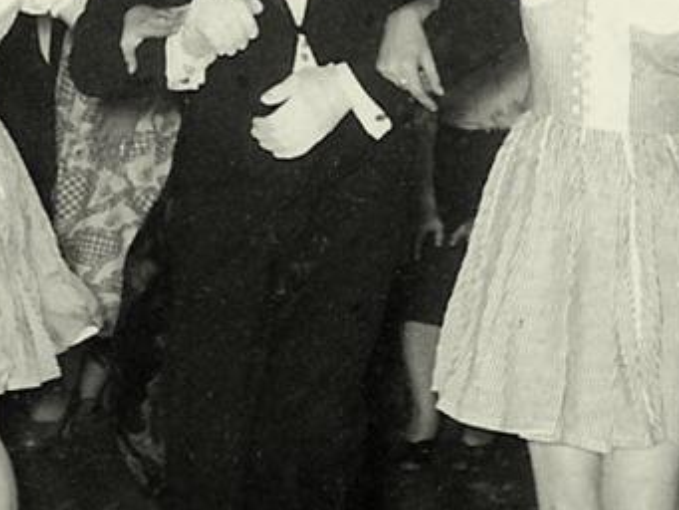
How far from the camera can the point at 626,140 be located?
3040 mm

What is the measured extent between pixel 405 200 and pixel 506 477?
158cm

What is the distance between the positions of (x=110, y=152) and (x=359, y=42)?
1.68m

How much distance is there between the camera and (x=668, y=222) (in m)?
3.04

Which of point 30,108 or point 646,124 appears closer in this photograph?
point 646,124

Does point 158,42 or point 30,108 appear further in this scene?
point 30,108

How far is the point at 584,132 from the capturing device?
3.05 m

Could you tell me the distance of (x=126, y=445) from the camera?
4.42 metres

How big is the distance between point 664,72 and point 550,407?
46 cm

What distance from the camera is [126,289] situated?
14.7ft

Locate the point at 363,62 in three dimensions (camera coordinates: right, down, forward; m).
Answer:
(0.03, -0.27, 3.21)

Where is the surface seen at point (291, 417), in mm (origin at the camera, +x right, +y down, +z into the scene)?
(-69, 232, 3273)

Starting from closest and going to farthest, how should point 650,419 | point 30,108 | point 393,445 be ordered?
point 650,419
point 30,108
point 393,445

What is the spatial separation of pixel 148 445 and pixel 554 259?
153 cm

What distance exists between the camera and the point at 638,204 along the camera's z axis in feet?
9.96

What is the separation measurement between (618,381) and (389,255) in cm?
43

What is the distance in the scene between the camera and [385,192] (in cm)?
327

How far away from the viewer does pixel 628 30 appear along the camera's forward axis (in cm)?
302

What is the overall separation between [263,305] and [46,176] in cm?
119

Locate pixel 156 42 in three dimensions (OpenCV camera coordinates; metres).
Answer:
(-0.25, -0.30, 3.17)

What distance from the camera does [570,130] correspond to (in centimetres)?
306

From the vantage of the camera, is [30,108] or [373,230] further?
[30,108]

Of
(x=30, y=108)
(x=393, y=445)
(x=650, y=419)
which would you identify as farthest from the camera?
(x=393, y=445)
